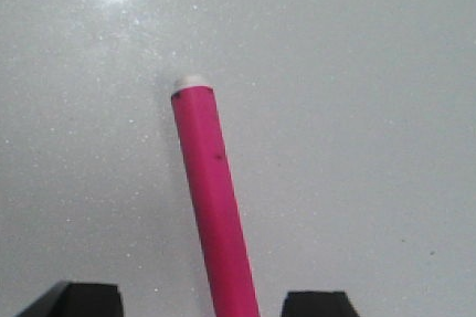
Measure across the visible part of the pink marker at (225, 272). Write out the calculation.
Physical span: about 1.4 cm
Edges: (208, 276), (248, 268)
Span in the image = sqrt((248 - 208)^2 + (276 - 268)^2) = 41 px
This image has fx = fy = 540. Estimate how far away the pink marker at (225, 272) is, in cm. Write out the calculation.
Distance from the camera = focal length * physical span / span in the image = 540 * 1.4 / 41 = 18.4 cm
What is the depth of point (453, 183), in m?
0.20
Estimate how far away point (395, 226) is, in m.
0.20
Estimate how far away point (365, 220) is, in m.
0.20
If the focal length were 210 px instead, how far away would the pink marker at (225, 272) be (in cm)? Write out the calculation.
Distance from the camera = focal length * physical span / span in the image = 210 * 1.4 / 41 = 7.2 cm
